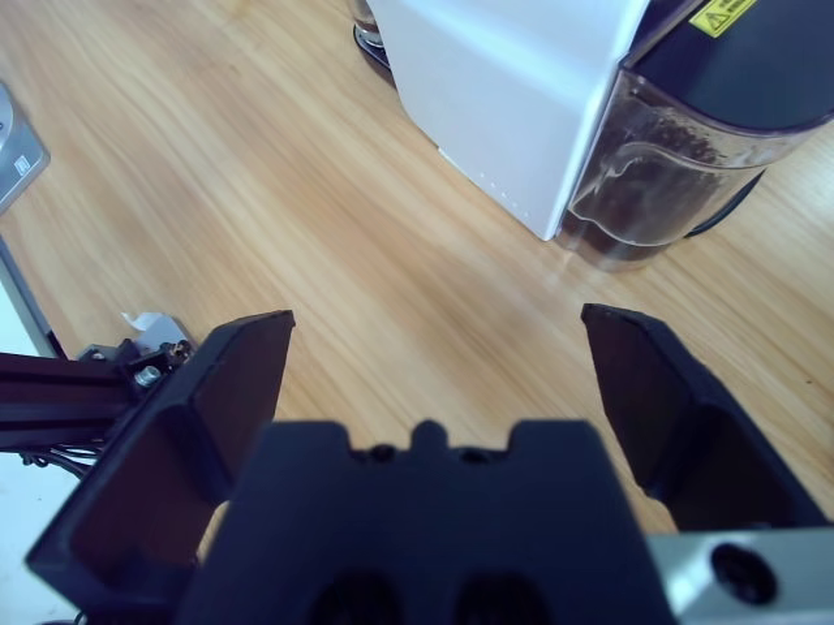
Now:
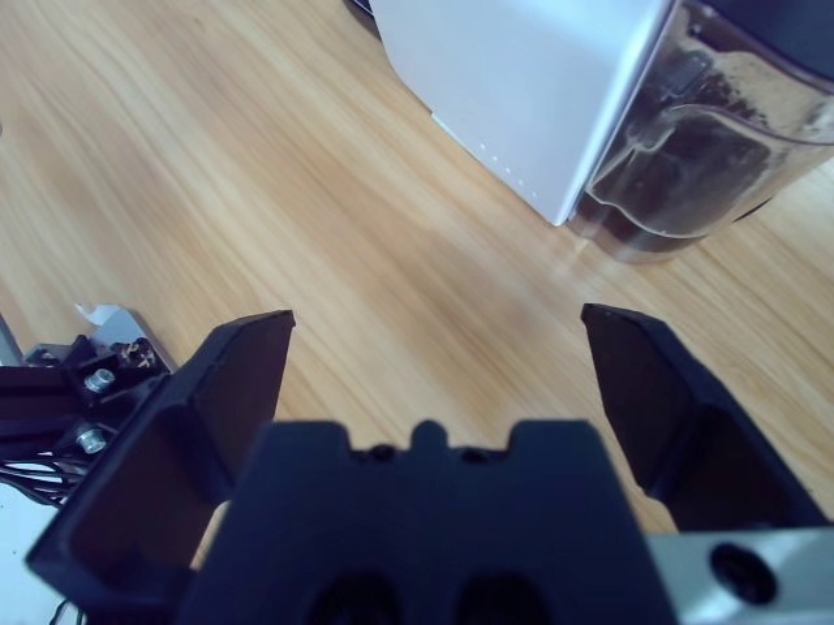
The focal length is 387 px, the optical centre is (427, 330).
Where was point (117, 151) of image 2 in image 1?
[162, 179]
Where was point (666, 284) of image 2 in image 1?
[640, 288]
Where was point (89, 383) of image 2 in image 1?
[138, 378]
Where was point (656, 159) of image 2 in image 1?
[620, 183]
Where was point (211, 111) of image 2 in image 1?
[247, 145]
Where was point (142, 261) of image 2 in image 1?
[183, 274]
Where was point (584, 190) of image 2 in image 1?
[567, 209]
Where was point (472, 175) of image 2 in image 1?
[473, 198]
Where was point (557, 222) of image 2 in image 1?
[546, 237]
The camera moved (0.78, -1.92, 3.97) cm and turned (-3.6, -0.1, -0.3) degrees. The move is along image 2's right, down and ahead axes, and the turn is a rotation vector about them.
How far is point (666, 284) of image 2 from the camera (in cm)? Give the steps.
Match in image 1: (640, 288)
Lens distortion: small
Corrected for the turn = (640, 288) rotated by (3.6, 0.1, 0.3) degrees = (643, 264)
Parallax in x = 643 - 666 = -23 px
Pixels from centre = 643 - 427 = 216 px
Depth = (focal length * move right - pixels from centre * move ahead) / parallax = (387 * 0.78 - 216 * 3.97) / (-23) = (301.86 - 857.52) / (-23) = -555.66 / (-23) = 24.2 cm
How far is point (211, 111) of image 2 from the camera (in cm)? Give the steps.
Match in image 1: (247, 145)
Lens distortion: small
Corrected for the turn = (247, 145) rotated by (3.6, 0.1, 0.3) degrees = (243, 113)
Parallax in x = 243 - 211 = 32 px
Pixels from centre = 243 - 427 = -184 px
Depth = (focal length * move right - pixels from centre * move ahead) / parallax = (387 * 0.78 - (-184) * 3.97) / 32 = (301.86 - (-730.48)) / 32 = 1032.34 / 32 = 32.3 cm
